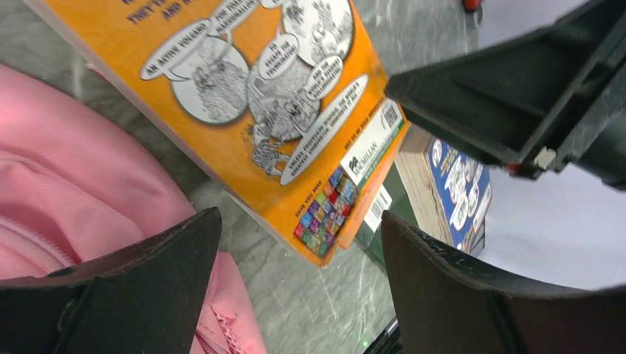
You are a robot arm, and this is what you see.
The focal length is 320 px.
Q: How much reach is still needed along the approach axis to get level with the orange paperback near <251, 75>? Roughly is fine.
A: ~2 in
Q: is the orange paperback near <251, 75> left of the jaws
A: yes
